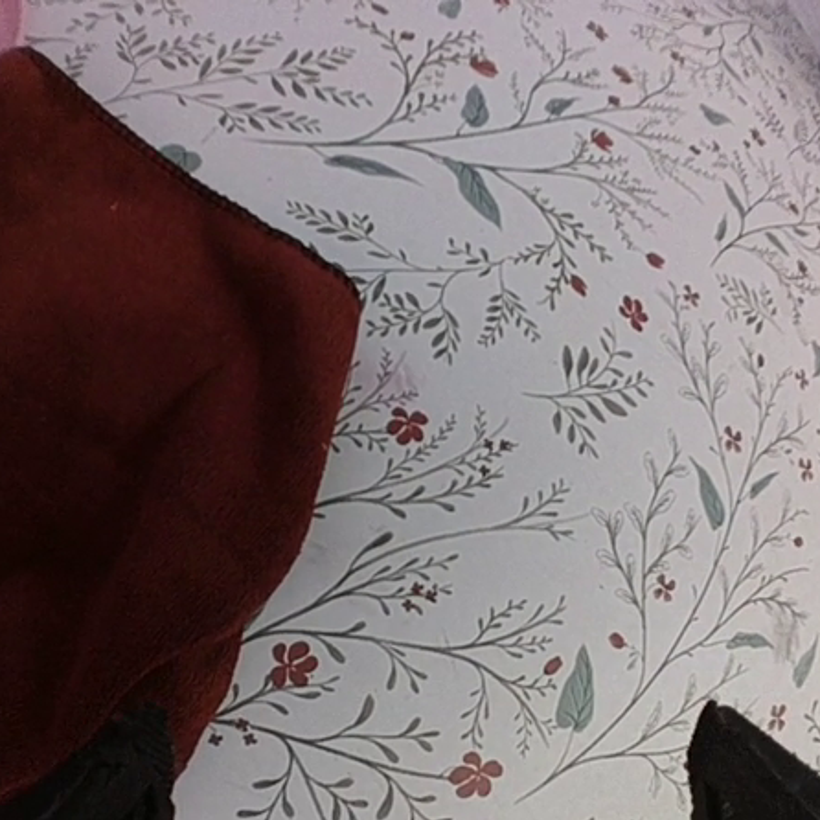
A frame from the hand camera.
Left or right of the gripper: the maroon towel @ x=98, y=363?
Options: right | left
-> left
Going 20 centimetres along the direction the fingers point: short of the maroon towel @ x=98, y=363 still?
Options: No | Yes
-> No
